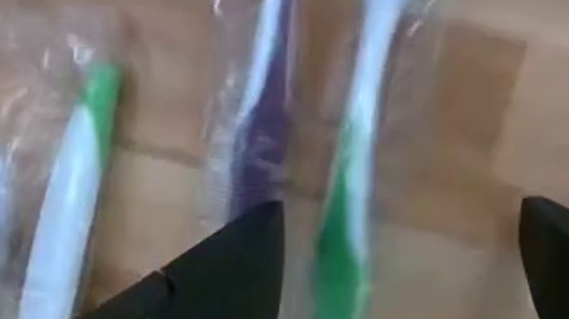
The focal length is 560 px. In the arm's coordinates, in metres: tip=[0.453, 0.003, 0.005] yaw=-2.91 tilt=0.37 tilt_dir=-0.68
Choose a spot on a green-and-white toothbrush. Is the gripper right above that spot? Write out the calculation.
Green-and-white toothbrush: pixel (352, 209)
Spot straight below the gripper: (419, 208)
Error right in the picture ≈ -0.015 m
Error up in the picture ≈ -0.001 m
Picture right, in the arm's axes = (cos(yaw), sin(yaw)) = (cos(-2.91), sin(-2.91)) = (-0.973, -0.230)
Picture up, in the arm's axes = (-sin(yaw), cos(yaw)) = (0.230, -0.973)
Move = error right × picture right + error up × picture up = -0.015 × (-0.973, -0.230) + (-0.001) × (0.230, -0.973) = (0.014, 0.004) m
Target = tip + move = (0.453, 0.003) + (0.014, 0.004) = (0.467, 0.007) m
Distance to move = √(0.014² + 0.004²) = 0.015 m
Lined up (within 0.02 m)? 0.015 < 0.02, so yes
